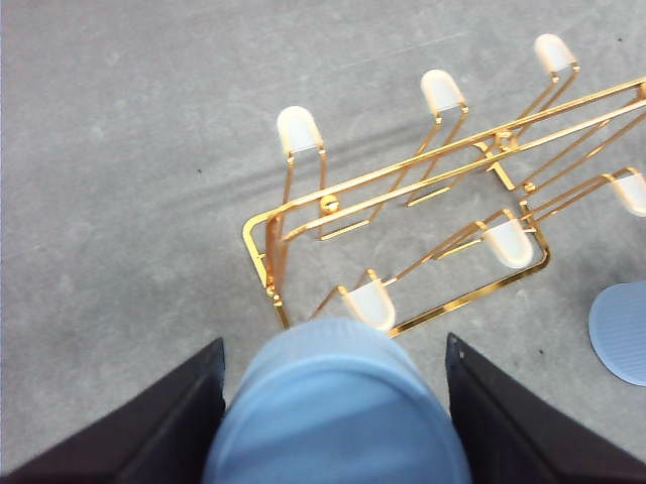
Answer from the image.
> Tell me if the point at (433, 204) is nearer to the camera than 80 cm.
yes
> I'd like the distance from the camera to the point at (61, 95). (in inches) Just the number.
15
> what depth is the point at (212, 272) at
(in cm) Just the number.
36
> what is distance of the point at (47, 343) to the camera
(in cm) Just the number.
32
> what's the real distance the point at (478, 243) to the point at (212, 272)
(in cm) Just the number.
22
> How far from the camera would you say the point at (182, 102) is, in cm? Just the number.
40
